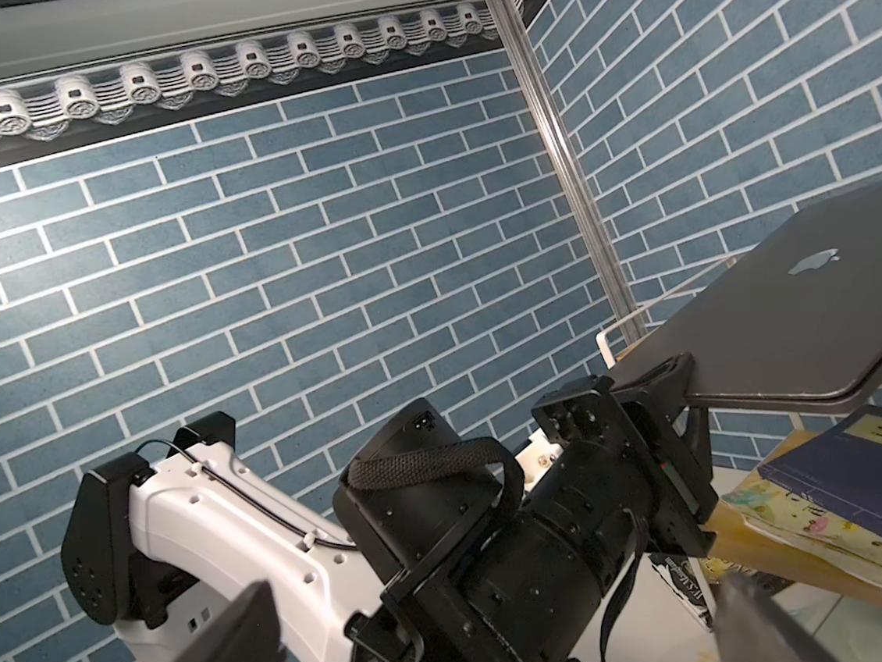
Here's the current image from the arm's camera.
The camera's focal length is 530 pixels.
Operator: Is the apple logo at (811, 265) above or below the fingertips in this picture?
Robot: above
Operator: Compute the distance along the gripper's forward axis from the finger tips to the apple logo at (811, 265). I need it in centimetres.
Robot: 26
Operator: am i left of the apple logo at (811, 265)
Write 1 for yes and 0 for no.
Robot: 1
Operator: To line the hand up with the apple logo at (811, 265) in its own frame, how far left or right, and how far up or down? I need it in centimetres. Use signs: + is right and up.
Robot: 21, -5
